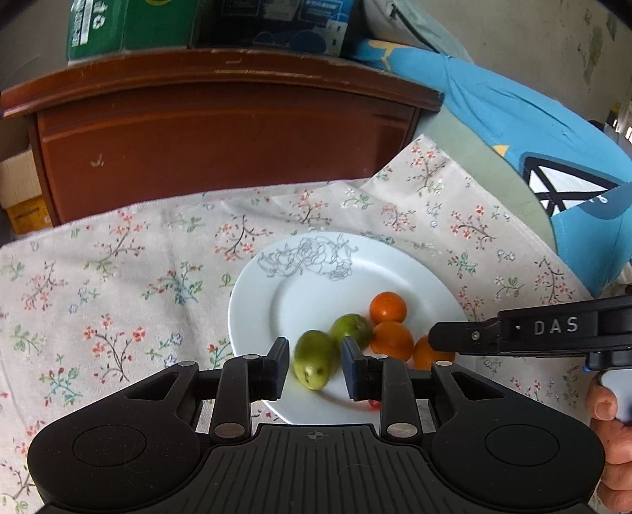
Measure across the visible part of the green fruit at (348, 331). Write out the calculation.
Physical size ≈ 3.0 cm
Edge pixels: (329, 333), (372, 330)
Apparent size = √((372 − 329)² + (333 − 330)²) = 43 px
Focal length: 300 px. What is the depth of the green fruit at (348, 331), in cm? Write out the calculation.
Depth = focal length × physical size / apparent size = 300 × 3.0 / 43 = 20.9 cm
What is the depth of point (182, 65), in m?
0.174
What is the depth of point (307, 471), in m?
0.046
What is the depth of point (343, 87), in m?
0.253
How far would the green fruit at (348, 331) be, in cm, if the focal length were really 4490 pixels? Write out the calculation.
Depth = focal length × physical size / apparent size = 4490 × 3.0 / 43 = 313.3 cm
